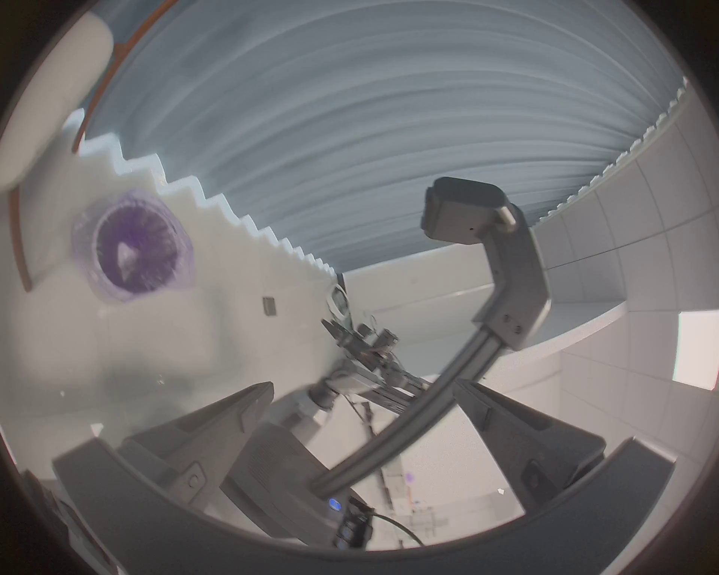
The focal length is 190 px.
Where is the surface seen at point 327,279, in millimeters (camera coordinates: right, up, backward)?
(-367, 100, -2174)

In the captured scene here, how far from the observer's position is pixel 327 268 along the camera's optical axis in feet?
7.28

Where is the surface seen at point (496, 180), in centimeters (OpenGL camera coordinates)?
(88.0, 69.1, -99.0)

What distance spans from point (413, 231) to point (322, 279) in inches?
40.63

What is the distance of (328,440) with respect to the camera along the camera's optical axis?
1352 millimetres

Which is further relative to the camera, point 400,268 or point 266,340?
point 400,268

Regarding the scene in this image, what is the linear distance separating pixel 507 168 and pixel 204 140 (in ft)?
4.80

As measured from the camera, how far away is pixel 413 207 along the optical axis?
4.095 feet

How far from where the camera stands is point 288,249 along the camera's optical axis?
1450mm

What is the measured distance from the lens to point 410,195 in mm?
1095

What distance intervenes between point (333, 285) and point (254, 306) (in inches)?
51.97

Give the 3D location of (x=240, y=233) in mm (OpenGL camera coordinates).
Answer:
(-658, 300, -951)

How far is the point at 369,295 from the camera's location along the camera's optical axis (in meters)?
2.54

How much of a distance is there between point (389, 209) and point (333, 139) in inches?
26.63

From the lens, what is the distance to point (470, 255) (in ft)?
7.60

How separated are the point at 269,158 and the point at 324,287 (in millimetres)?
1508

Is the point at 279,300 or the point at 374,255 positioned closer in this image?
the point at 279,300

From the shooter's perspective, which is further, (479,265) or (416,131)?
(479,265)

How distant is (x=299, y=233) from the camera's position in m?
1.29

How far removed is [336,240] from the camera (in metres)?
1.53

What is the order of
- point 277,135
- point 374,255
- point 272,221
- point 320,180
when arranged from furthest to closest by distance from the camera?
point 374,255, point 272,221, point 320,180, point 277,135

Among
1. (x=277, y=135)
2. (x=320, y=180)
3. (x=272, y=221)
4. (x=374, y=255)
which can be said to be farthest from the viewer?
(x=374, y=255)

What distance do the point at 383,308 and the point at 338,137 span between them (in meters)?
2.12
